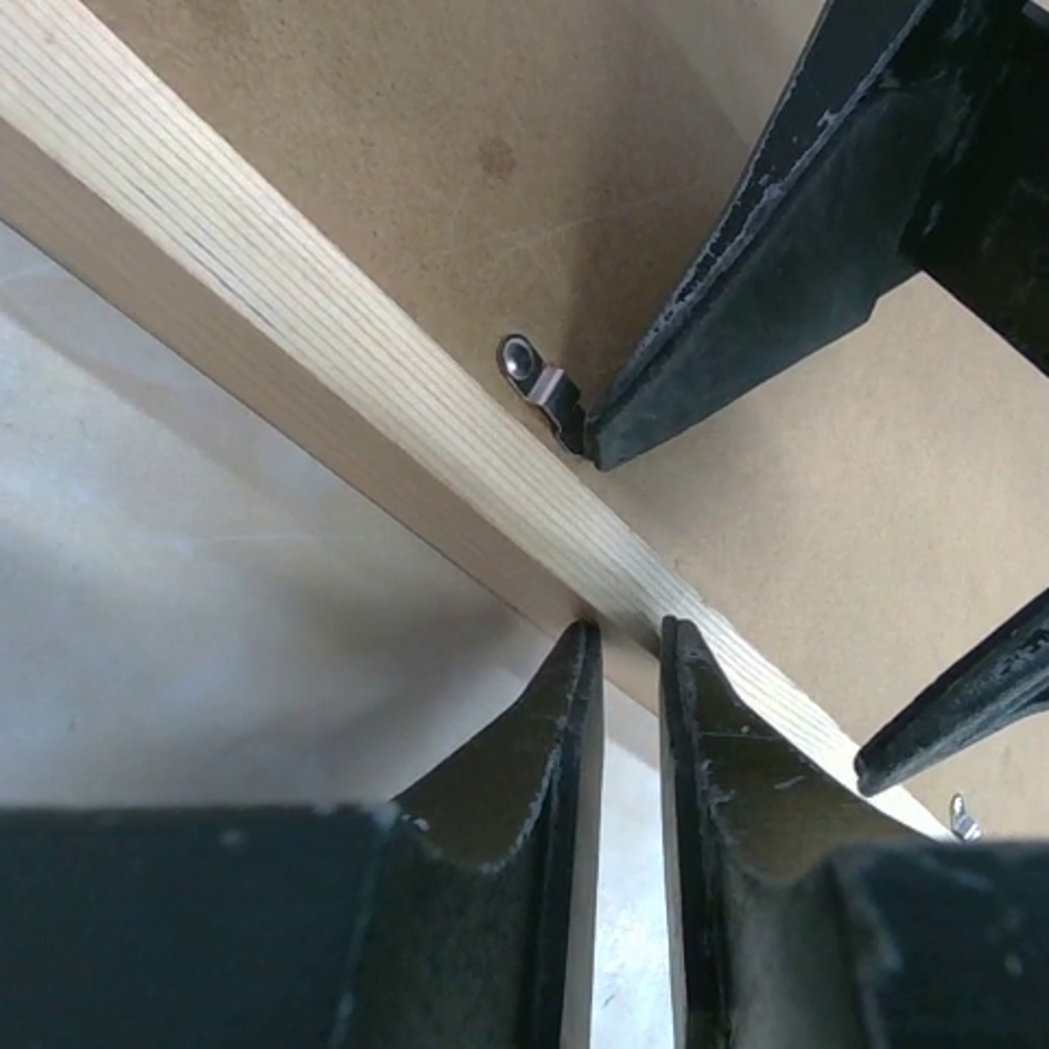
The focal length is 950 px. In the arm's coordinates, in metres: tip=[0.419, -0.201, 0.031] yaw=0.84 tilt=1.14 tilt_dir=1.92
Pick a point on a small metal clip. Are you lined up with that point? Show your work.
Small metal clip: pixel (534, 376)
Going straight down, the gripper lands at: (629, 647)
Error right in the image: about -0.018 m
Error up in the image: about 0.041 m
Image right, in the arm's axes = (cos(yaw), sin(yaw)) = (cos(0.84), sin(0.84)) = (0.667, 0.745)
Image up, in the arm's axes = (-sin(yaw), cos(yaw)) = (-0.745, 0.667)
Move = error right * image right + error up * image up = -0.018 * (0.667, 0.745) + 0.041 * (-0.745, 0.667) = (-0.043, 0.014) m
New position = tip + move = (0.419, -0.201) + (-0.043, 0.014) = (0.376, -0.187) m
Length of the move = sqrt((-0.043)^2 + 0.014^2) = 0.045 m
Lined up (within 0.02 m)? 0.045 >= 0.02, so no
